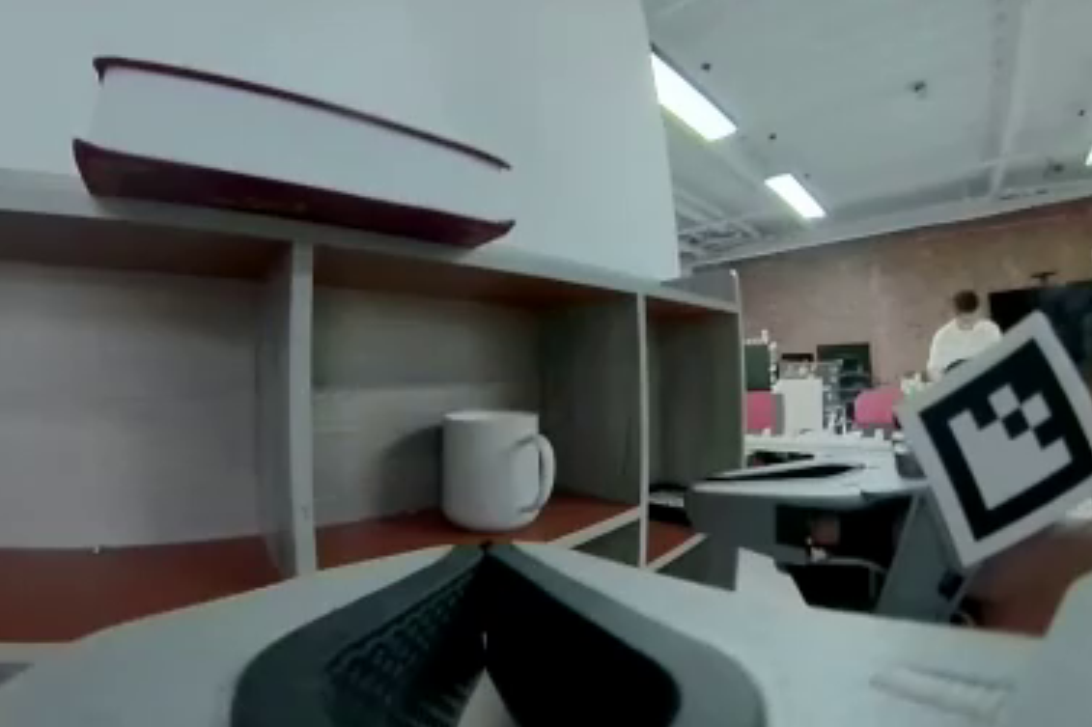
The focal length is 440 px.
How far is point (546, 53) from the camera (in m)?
0.558
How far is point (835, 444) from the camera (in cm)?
171.6
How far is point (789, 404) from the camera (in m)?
2.159
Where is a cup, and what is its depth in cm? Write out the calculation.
Pixel: (493, 467)
Endpoints: (441, 472), (554, 472)
Span in the image = 554 - 441 = 113 px
True span ≈ 9.2 cm
Distance from the camera = focal length · true span / span in the image = 440 · 9.2 / 113 = 35.8 cm
